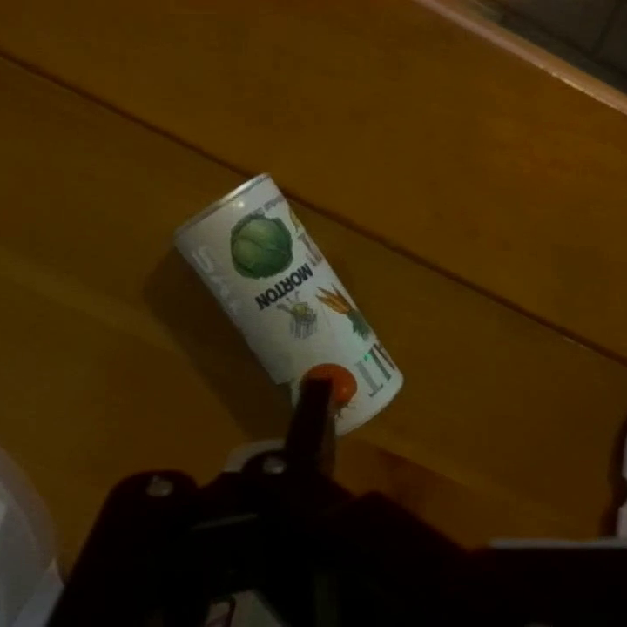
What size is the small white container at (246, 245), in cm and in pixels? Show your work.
Actual size ≈ 8.7 cm
Opposite edges: (216, 202), (367, 419)
Apparent size = √((367 - 216)² + (419 - 202)²) = 264 px
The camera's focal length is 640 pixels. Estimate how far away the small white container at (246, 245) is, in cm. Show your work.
Depth = focal length · actual size / apparent size = 640 · 8.7 / 264 = 21.1 cm
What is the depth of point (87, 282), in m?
0.26
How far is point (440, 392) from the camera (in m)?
0.27
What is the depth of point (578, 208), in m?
0.24
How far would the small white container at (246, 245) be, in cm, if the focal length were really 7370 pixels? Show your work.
Depth = focal length · actual size / apparent size = 7370 · 8.7 / 264 = 242.9 cm
